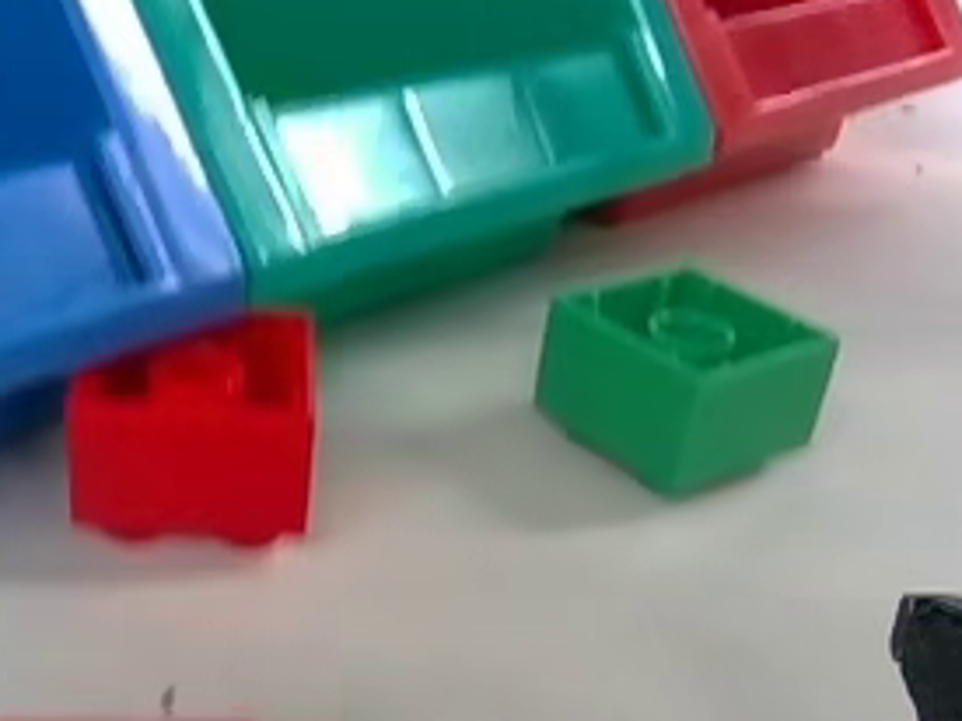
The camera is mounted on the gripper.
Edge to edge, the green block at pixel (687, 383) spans 1.8 inches.
